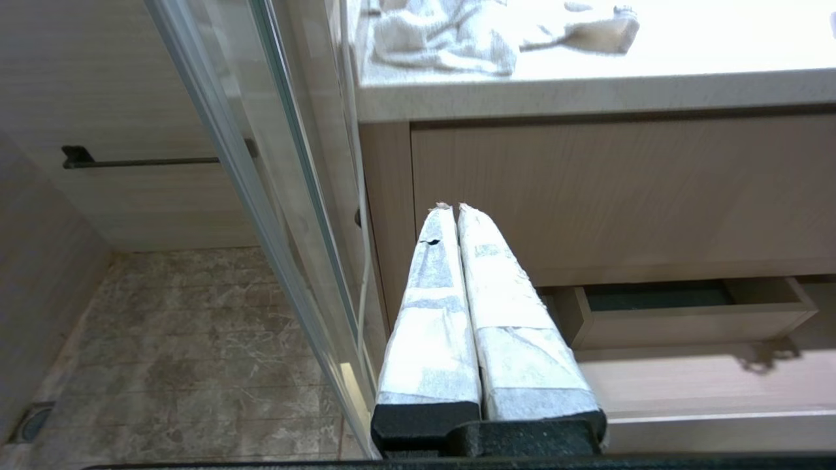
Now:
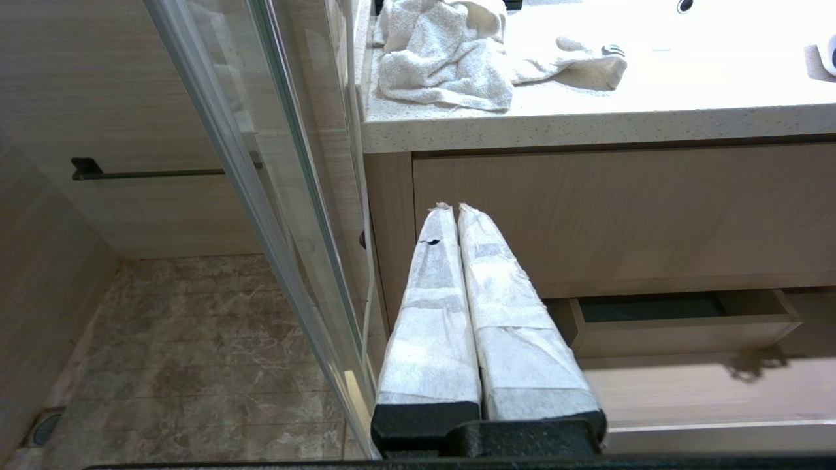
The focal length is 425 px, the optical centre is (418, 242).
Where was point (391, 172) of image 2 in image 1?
[388, 141]
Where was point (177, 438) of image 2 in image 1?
[169, 434]
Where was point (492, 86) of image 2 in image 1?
[496, 49]
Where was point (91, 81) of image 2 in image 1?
[80, 65]
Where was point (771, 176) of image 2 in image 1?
[789, 151]
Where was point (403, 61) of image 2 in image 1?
[401, 23]
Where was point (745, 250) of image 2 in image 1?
[759, 233]
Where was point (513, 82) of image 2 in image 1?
[519, 47]
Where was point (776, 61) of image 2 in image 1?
[798, 25]
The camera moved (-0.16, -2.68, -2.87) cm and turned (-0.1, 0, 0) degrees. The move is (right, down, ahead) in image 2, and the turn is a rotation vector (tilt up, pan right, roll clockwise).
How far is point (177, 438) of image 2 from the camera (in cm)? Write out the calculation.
Match in image 1: (169, 434)
Lens distortion: small
With the camera's turn undone = (169, 434) rotated by (0.1, 0, 0) degrees = (169, 433)
Shift in x = 169 - 177 = -8 px, too small to triangulate
Depth ≈ 100.6 cm
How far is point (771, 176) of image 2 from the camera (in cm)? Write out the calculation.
Match in image 1: (789, 151)
Lens distortion: small
With the camera's turn undone = (789, 151) rotated by (0.1, 0, 0) degrees = (789, 150)
Shift in y = 150 - 176 = -26 px
Pixels from centre = 150 - 242 = -92 px
Depth = (focal length · move down - pixels from centre · move ahead) / shift = (425 · (-2.68) - (-92) · (-2.87)) / (-26) = (-1139 - 264.04) / (-26) = -1403.04 / (-26) = 54.0 cm
